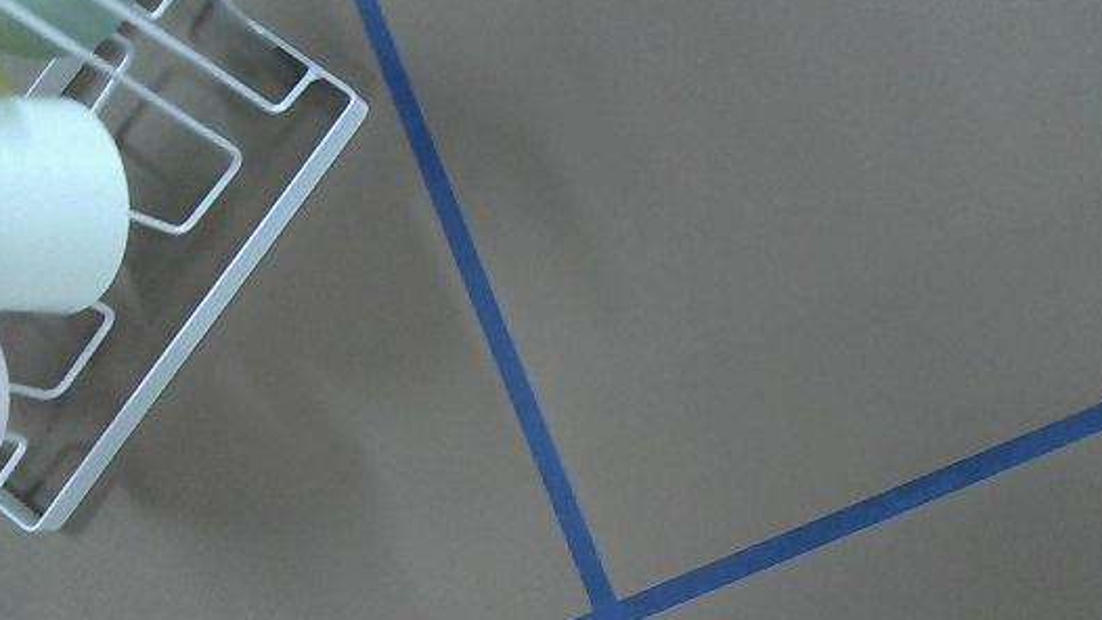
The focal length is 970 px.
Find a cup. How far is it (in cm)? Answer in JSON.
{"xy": [61, 187], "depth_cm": 31.0}
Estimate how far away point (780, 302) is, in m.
0.39
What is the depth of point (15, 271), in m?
0.31
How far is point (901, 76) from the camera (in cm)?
39.7
